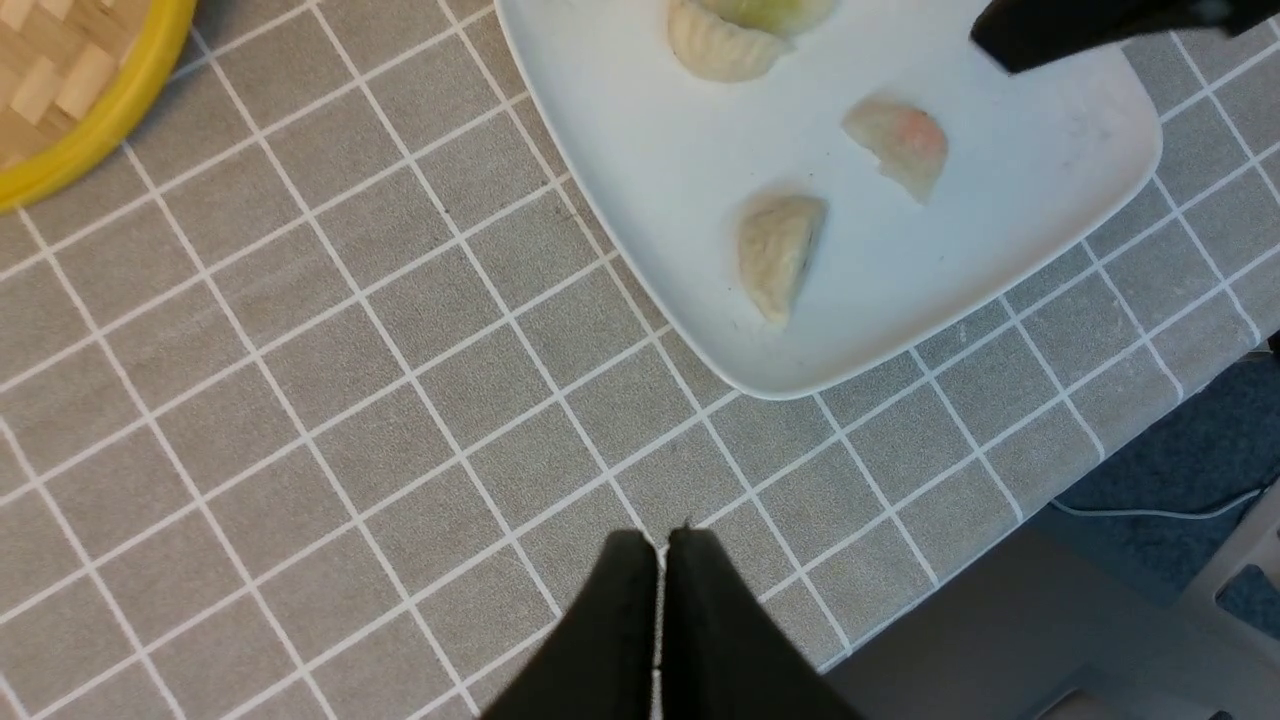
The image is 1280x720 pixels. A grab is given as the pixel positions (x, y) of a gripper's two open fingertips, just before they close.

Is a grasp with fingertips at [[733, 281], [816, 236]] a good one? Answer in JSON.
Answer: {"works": false, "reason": "slips"}

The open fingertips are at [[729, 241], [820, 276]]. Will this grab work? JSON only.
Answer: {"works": true}

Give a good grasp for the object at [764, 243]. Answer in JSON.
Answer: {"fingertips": [[726, 230], [832, 264]]}

